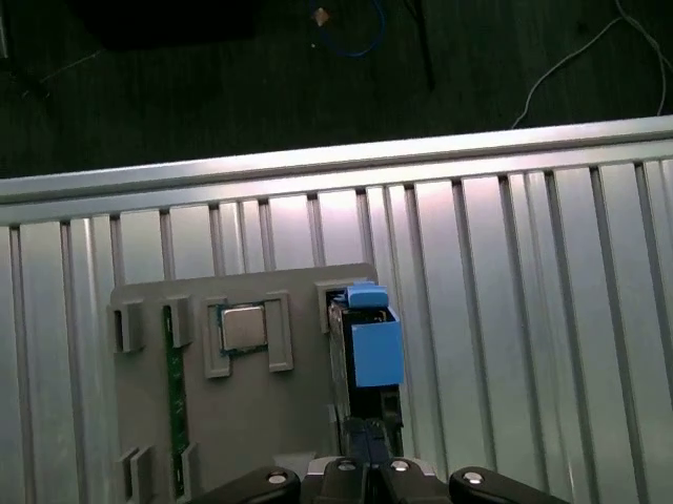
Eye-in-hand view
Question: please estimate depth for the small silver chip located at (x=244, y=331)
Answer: ~31.1 cm

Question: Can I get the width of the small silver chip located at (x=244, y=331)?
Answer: ~3.2 cm

